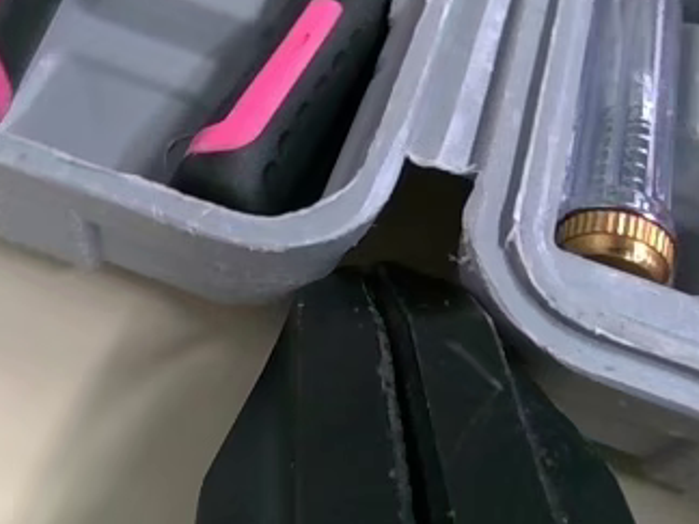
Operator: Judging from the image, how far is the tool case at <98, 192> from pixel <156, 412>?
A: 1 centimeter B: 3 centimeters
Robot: B
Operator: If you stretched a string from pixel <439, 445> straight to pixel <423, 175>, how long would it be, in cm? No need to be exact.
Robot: 3 centimeters
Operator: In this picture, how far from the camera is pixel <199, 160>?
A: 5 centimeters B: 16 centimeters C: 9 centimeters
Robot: C
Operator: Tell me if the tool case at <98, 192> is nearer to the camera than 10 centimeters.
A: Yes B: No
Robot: A
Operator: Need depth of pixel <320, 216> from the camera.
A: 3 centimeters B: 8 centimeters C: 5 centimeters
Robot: B
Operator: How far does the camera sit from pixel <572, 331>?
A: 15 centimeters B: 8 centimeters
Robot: B
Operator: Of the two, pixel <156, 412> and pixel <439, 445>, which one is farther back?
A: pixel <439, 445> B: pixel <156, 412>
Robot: B
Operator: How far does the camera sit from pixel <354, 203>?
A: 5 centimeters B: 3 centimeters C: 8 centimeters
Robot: C
